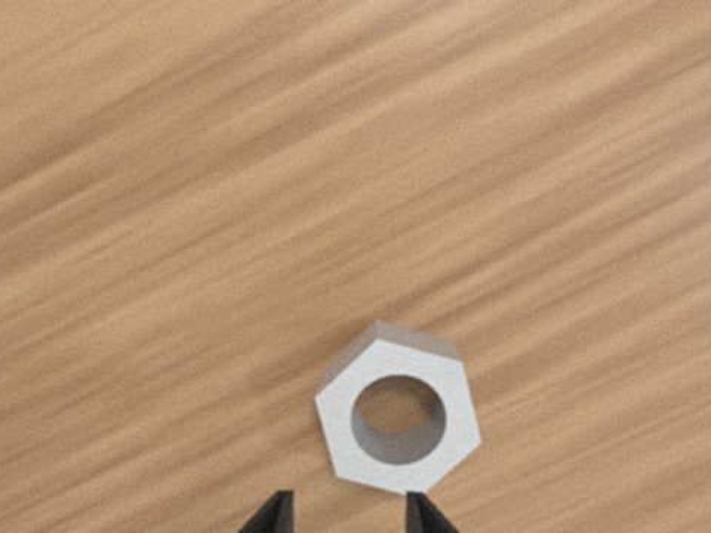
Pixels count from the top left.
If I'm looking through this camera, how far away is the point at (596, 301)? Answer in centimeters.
18.4 cm.
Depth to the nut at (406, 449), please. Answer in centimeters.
18.1 cm.
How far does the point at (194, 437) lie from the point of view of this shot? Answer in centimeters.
19.3 cm.
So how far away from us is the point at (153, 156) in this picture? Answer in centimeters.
18.0 cm.
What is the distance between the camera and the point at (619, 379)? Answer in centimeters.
18.8 cm.
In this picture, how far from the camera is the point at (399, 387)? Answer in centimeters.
19.0 cm.
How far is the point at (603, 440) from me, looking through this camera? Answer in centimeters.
19.1 cm.
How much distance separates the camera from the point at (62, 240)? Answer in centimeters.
18.4 cm.
